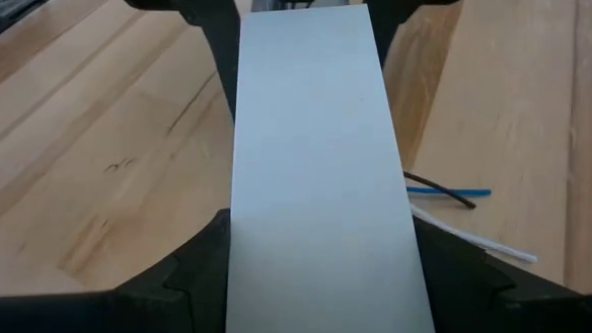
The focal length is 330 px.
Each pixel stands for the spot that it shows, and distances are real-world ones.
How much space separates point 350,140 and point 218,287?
5.7 centimetres

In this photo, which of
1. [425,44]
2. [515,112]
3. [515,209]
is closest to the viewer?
[515,209]

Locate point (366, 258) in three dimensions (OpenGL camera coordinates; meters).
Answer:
(0.018, -0.023, -0.083)

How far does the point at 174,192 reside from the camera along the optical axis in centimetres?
16.5

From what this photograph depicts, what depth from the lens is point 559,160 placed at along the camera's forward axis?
16.5 cm

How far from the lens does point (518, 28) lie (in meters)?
0.23

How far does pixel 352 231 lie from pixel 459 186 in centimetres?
9.7

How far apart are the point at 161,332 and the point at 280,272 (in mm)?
38

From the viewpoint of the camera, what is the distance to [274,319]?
0.256 feet

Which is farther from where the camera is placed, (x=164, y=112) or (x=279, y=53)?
(x=164, y=112)

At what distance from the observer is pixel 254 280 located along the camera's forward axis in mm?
82

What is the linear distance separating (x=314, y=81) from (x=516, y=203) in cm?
11.2

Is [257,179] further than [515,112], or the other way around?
[515,112]

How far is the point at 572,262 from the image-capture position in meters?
0.14

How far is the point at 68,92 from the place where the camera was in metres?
0.21

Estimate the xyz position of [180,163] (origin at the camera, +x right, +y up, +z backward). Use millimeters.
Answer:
(-61, 2, -175)

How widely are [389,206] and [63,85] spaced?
0.745 feet

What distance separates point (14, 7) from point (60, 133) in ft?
0.53

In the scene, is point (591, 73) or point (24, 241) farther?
point (591, 73)

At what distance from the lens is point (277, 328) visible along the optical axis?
0.253 feet

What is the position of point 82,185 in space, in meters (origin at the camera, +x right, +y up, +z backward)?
(-0.111, -0.010, -0.170)

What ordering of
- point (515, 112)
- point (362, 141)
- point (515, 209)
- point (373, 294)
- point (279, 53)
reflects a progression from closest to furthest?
1. point (373, 294)
2. point (362, 141)
3. point (279, 53)
4. point (515, 209)
5. point (515, 112)

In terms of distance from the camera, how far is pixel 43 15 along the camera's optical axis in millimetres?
263
